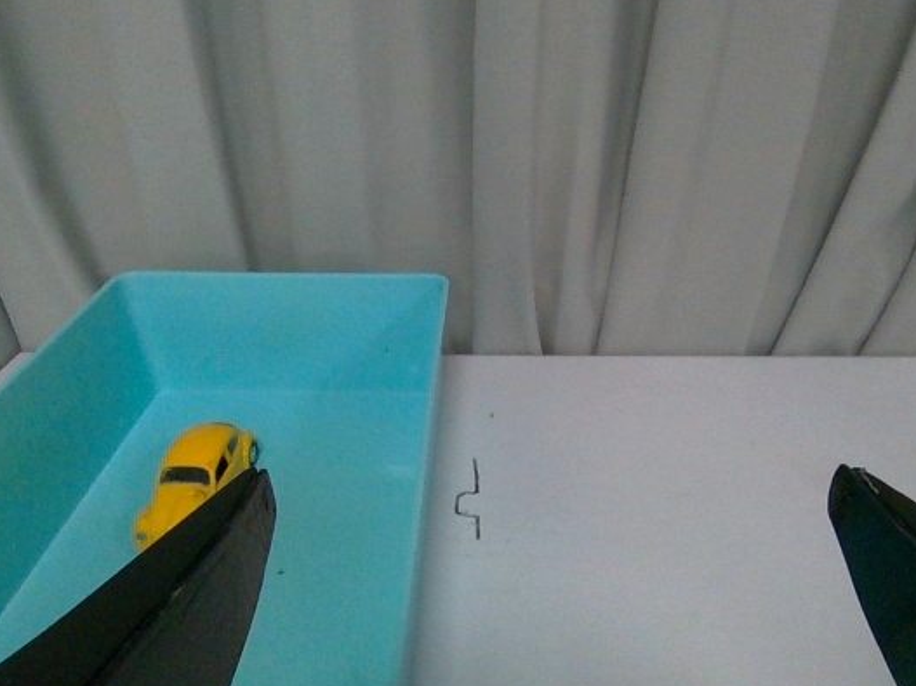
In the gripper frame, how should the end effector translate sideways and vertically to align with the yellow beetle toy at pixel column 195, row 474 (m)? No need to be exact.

0.18 m left, 0.21 m down

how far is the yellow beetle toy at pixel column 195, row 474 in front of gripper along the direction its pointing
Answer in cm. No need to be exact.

24 cm

